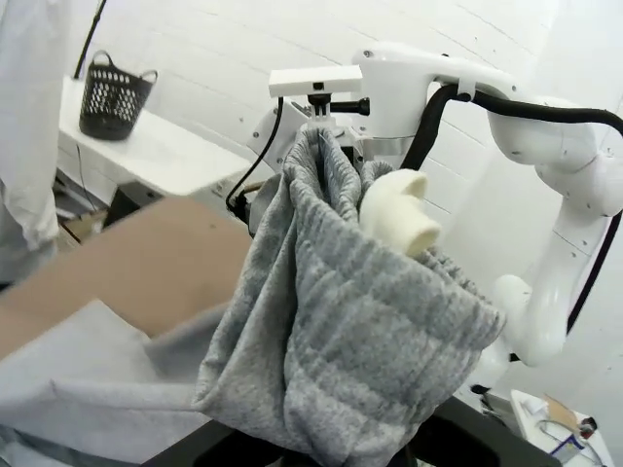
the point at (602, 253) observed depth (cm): 63.5
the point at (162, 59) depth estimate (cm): 158.3
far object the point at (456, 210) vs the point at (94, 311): point at (456, 210)
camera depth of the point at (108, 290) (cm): 46.4
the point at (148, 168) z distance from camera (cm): 87.9
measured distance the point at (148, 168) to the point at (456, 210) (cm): 144.6
